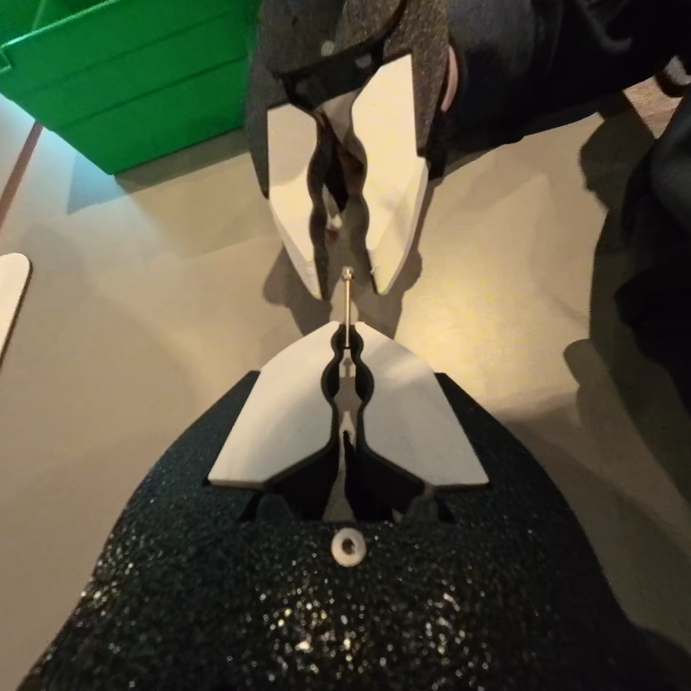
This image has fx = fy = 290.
**Figure out whether pixel <487, 476> or pixel <243, 20> is nearer the camera.**
Pixel <487, 476>.

**Where along the depth axis is pixel <375, 268>, counting from the camera?**
127 millimetres.

**how far away is pixel <216, 276> from the camera in this shot**
228 millimetres.

**camera to pixel <19, 46> distance pls**
198 millimetres.

**Find the distance between pixel <252, 366> and the camera.**
196 millimetres.

**Can you tell how far pixel <60, 507> is from the camera?**
186 millimetres.

